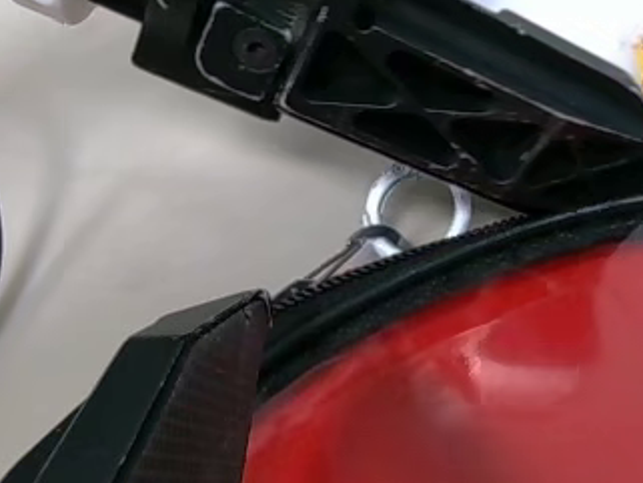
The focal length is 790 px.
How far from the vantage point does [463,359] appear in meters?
0.12

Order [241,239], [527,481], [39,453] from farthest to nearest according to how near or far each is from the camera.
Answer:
[241,239], [527,481], [39,453]

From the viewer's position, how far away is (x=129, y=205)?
0.19 metres

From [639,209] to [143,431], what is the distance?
0.265 ft

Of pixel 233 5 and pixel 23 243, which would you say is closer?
pixel 233 5

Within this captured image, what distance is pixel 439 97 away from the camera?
123 millimetres

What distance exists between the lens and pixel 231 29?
121 mm

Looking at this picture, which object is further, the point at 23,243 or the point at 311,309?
the point at 23,243

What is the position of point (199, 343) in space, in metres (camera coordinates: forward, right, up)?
(0.083, -0.012, -0.010)

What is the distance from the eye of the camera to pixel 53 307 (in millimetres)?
177

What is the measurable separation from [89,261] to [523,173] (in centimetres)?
10.2

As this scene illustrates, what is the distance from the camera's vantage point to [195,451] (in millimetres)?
79

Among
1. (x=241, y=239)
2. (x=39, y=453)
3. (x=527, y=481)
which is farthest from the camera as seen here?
(x=241, y=239)

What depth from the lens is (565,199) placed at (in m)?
0.13

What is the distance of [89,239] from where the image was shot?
0.19 m

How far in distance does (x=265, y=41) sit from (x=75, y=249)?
0.09 metres

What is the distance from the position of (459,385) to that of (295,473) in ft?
0.09

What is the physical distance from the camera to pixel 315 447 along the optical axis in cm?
11.0

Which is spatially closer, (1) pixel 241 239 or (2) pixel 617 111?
(2) pixel 617 111

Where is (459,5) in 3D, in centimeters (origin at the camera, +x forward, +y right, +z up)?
(11.8, 2.1, 3.6)

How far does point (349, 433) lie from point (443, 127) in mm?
50

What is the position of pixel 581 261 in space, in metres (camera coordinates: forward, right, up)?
(0.116, 0.040, -0.003)
